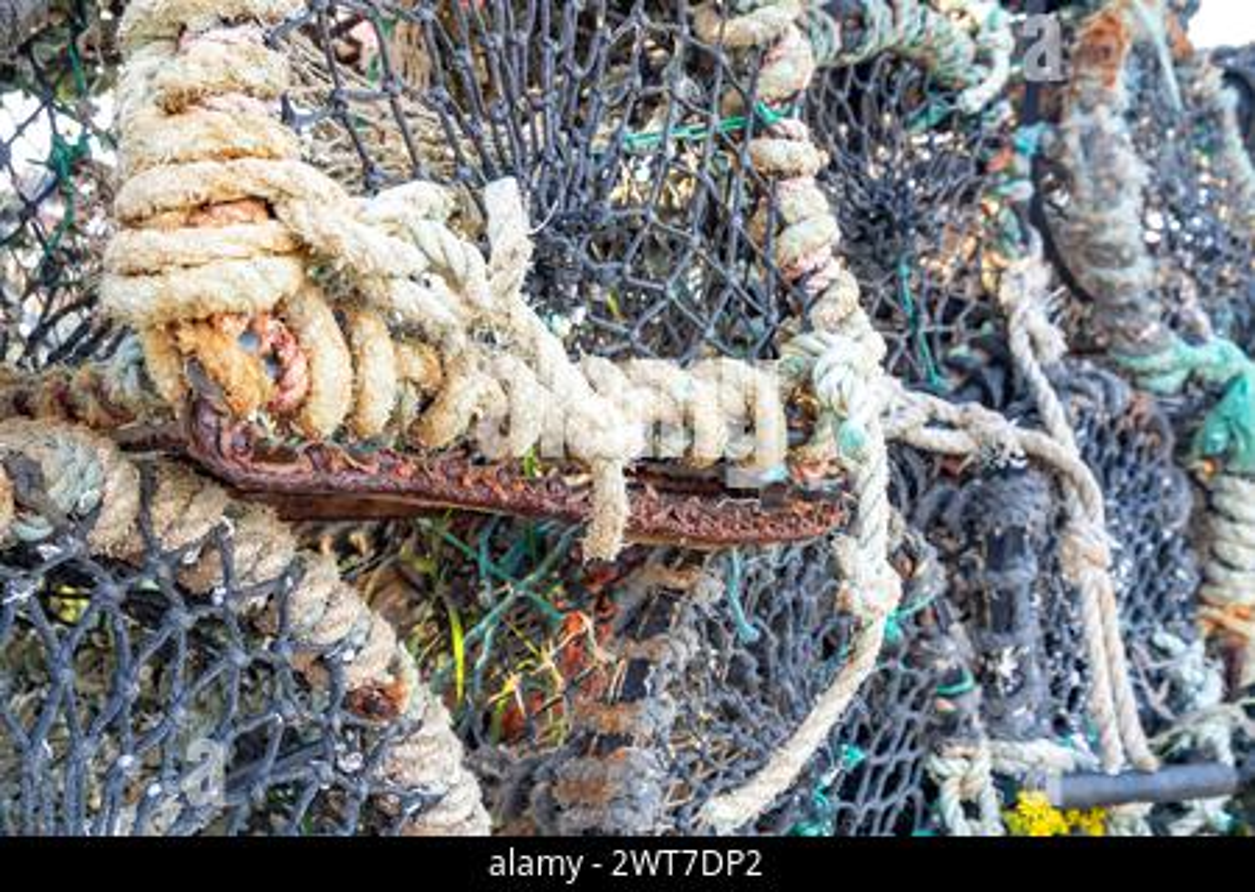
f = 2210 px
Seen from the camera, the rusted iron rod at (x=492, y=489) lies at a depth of 102.3 centimetres.
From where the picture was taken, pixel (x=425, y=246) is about 93.4 centimetres away.
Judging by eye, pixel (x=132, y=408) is 97.5 centimetres from the camera.
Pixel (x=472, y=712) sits 131.1 centimetres from the camera.
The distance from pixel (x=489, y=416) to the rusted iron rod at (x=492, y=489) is 4.9 centimetres.
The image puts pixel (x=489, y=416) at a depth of 98.7 centimetres.
